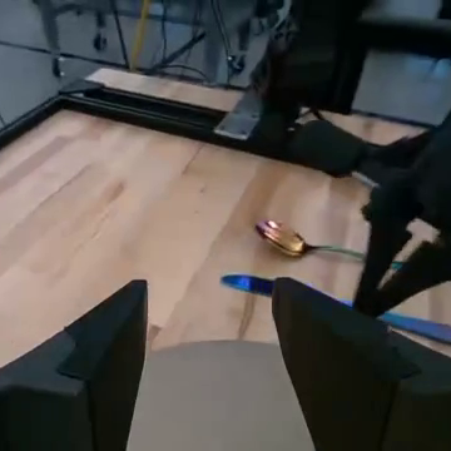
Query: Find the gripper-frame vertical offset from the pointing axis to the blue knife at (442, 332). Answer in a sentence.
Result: The up/down move of the end effector in its own frame that lines it up with the blue knife at (442, 332) is 157 mm down.
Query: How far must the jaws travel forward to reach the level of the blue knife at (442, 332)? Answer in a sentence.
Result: The forward distance from the fingertips along the tool axis to the blue knife at (442, 332) is 216 mm.
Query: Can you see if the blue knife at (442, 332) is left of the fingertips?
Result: No.
